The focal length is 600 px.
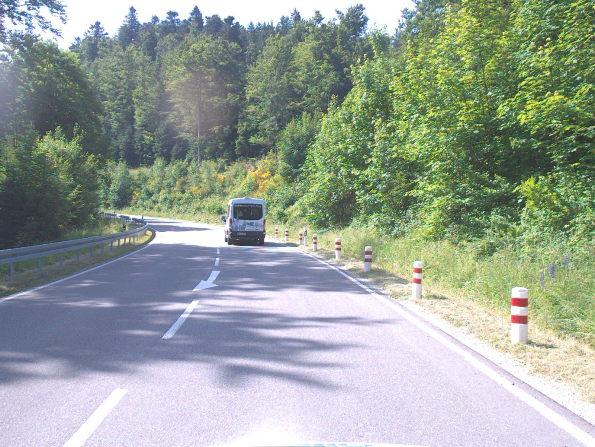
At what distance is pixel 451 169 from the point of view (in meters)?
19.8

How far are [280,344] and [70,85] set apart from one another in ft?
199

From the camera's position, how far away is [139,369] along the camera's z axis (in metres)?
6.21

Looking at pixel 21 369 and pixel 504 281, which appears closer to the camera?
pixel 21 369

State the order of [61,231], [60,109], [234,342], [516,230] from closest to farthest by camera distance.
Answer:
1. [234,342]
2. [516,230]
3. [61,231]
4. [60,109]

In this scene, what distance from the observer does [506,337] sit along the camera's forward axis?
7.69m

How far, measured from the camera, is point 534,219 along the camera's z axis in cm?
1504

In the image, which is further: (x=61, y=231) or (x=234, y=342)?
(x=61, y=231)

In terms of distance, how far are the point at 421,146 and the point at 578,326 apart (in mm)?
11383

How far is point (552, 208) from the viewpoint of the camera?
12735 mm

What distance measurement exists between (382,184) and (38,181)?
64.2 ft

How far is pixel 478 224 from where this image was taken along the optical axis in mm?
18064

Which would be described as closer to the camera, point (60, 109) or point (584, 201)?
point (584, 201)

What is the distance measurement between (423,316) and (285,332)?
106 inches

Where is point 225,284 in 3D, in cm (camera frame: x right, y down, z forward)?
(-170, 137, 1404)

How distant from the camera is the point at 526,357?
688 centimetres

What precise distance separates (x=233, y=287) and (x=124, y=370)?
7.51m

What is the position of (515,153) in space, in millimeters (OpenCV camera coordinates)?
(6169, -1883, 17031)

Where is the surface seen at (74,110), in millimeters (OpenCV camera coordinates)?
(-22919, -10988, 61405)

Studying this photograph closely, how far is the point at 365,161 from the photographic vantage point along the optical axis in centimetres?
3187

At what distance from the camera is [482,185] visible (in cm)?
1850

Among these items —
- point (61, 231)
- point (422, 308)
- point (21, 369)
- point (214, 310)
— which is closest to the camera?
point (21, 369)

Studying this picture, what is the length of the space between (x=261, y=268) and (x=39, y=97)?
50.2 meters
